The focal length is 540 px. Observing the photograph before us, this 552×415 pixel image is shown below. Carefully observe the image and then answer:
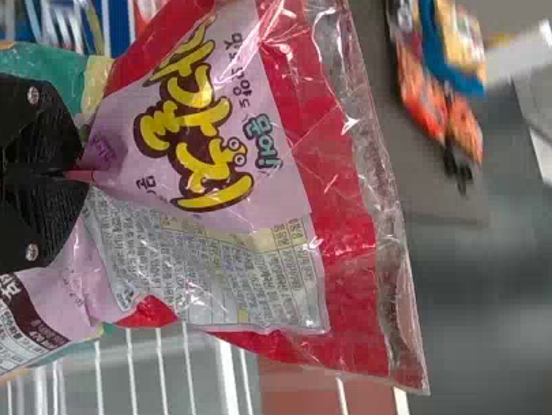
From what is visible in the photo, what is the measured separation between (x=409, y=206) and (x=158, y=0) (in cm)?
80.3

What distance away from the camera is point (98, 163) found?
0.167 meters

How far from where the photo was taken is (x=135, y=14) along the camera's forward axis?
1.389ft

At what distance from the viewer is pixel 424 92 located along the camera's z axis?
1.239m

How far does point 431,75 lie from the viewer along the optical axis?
4.250 ft

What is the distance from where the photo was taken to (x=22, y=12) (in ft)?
1.344

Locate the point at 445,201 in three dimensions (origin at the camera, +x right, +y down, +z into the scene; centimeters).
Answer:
(40.0, -1.6, 128.5)

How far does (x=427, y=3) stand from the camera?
4.267 ft

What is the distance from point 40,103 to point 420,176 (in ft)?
3.687

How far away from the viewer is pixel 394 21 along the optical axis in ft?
4.091

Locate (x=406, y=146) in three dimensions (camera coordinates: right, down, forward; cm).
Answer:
(28.5, -13.4, 117.2)

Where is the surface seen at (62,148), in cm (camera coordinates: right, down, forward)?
(-6.3, -1.8, 15.7)

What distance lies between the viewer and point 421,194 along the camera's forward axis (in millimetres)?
1187

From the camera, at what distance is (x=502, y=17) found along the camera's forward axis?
1869 mm
